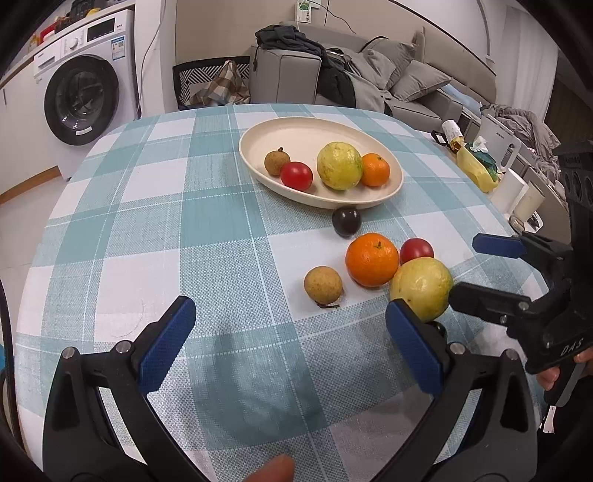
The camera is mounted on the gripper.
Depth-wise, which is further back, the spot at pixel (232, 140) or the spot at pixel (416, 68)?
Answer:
The spot at pixel (416, 68)
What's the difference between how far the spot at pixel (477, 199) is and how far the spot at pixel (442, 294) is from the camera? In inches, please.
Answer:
Around 8.6 inches
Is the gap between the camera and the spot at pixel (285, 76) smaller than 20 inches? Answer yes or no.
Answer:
No
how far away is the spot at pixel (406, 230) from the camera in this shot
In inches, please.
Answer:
Around 10.0 inches
